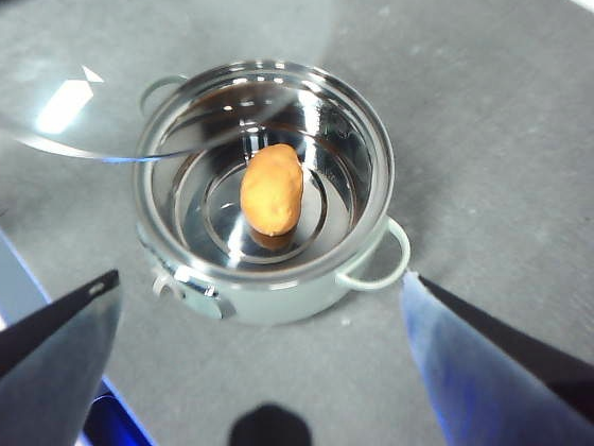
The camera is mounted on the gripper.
**Measure how far the pot @ (286,303) and the lid @ (127,43) are from each other. In cm, please. Answer in JSON.**
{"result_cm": 46.6}

**Give your best guess for how wide the orange-brown potato is. In cm, please. Answer in JSON.**
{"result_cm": 5.9}

**How far is the lid from me, looking through this camera, in cm? Answer in JSON.**
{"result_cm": 68.8}

**Please tell me the depth of the pot as seen from the camera. In cm, please. Answer in JSON.**
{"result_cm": 41.1}

**how long the orange-brown potato in real life
In cm, please. Answer in JSON.**
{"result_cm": 9.0}

